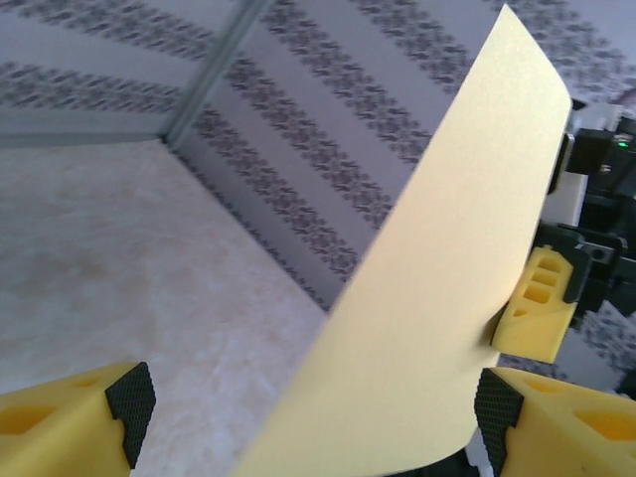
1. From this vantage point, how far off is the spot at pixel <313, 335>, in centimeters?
71.1
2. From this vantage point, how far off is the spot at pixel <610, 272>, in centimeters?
21.6
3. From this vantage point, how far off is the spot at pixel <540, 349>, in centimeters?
18.1
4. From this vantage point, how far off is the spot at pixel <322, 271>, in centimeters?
85.3
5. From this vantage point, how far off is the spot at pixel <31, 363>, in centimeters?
37.9
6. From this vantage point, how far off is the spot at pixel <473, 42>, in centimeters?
64.5
